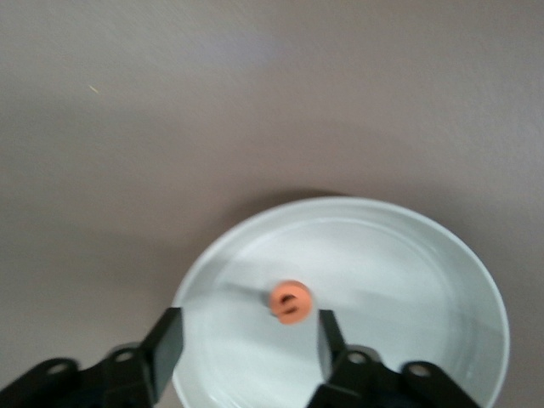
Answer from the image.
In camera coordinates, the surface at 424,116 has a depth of 18.2 centimetres.
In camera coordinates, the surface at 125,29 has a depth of 17.8 centimetres.
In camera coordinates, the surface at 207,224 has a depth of 20.2 centimetres.
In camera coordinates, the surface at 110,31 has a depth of 17.8 centimetres.
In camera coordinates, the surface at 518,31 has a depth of 17.1 centimetres.
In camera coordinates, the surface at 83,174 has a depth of 19.8 centimetres.
